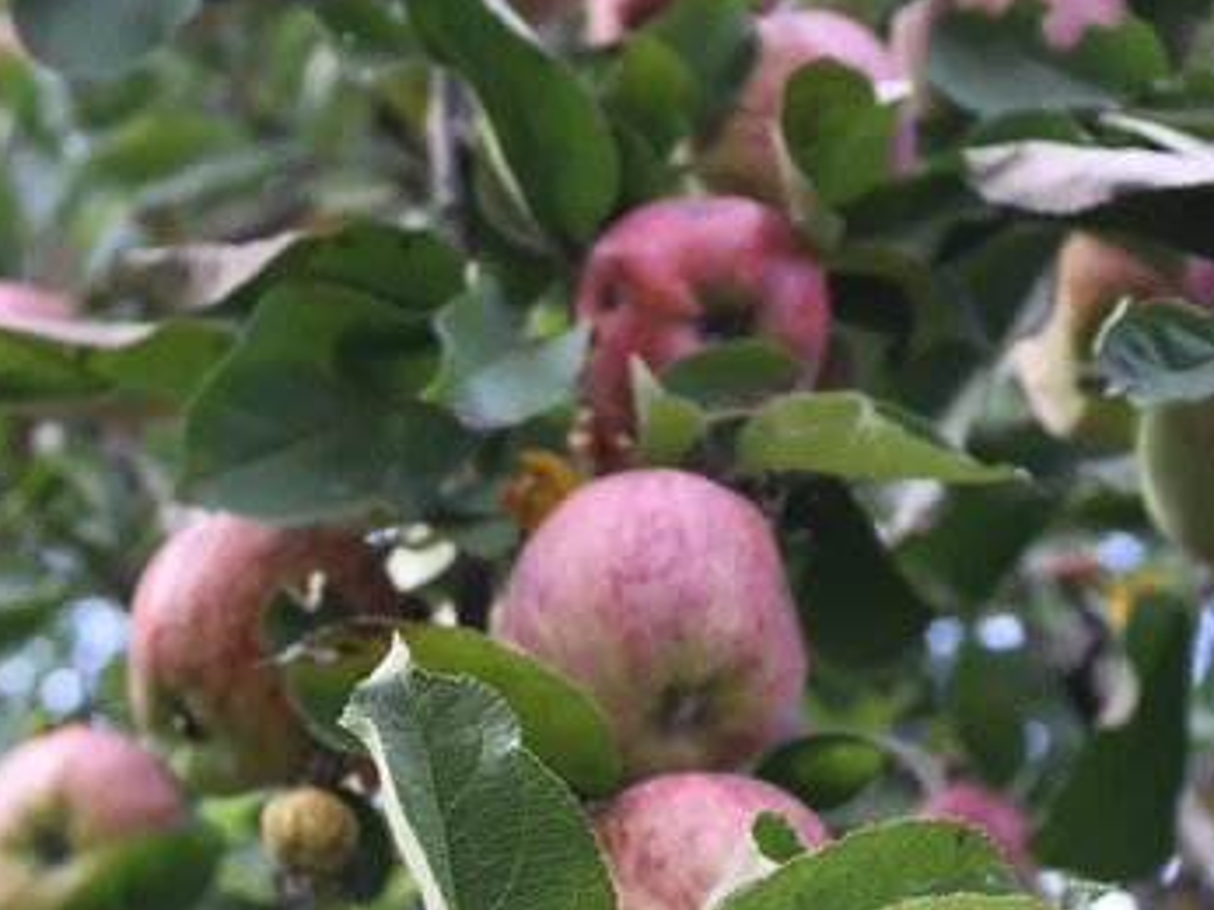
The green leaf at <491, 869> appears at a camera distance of sixty-one centimetres.
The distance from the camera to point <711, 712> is seventy-seven centimetres.
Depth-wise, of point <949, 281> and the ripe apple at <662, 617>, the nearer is the ripe apple at <662, 617>.
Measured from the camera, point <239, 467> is eighty-one centimetres away.
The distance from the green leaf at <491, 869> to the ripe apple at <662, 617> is fifteen centimetres.
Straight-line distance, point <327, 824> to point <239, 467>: nine centimetres.
